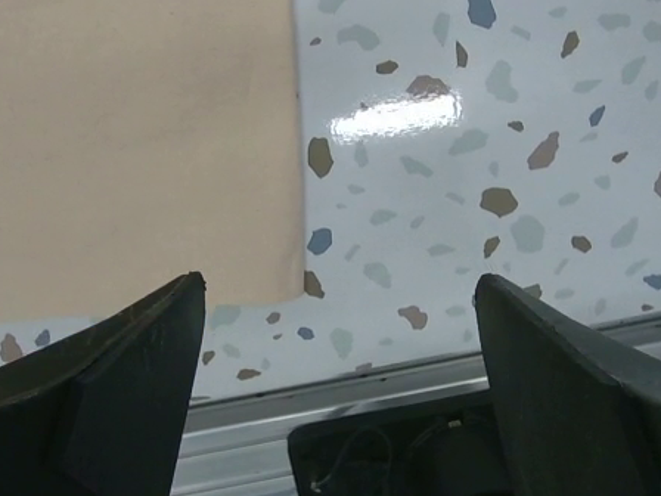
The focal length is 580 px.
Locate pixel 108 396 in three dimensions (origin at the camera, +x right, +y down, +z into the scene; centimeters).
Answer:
(-3.4, 2.3, 9.0)

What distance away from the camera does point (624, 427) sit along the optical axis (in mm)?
71

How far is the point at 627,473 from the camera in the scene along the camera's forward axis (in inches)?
2.77

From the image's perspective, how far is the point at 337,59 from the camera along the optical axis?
10.44 inches

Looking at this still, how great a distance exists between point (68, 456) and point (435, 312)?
10.63 inches

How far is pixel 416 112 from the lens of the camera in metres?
0.280

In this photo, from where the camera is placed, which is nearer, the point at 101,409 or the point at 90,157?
the point at 101,409

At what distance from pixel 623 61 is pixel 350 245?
165mm

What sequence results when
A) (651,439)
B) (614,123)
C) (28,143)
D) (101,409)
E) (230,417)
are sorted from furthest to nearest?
(230,417)
(614,123)
(28,143)
(101,409)
(651,439)

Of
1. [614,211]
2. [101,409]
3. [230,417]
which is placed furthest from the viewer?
[230,417]

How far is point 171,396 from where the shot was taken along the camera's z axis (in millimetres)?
122

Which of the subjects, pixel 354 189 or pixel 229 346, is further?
pixel 229 346

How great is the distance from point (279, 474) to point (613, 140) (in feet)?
0.900

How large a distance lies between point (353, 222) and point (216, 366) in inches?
4.52

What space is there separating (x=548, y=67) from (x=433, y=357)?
17.4 cm

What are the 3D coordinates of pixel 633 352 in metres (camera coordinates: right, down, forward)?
(0.049, 0.017, 0.093)

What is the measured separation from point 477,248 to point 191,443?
202 millimetres

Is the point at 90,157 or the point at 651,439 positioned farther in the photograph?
the point at 90,157

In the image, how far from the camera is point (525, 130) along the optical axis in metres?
0.289

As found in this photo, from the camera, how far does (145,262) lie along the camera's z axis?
297 millimetres

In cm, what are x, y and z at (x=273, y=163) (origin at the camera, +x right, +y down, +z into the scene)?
(-2.7, -4.1, 28.2)

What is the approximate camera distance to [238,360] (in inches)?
13.07

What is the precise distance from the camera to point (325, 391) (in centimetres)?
34.7
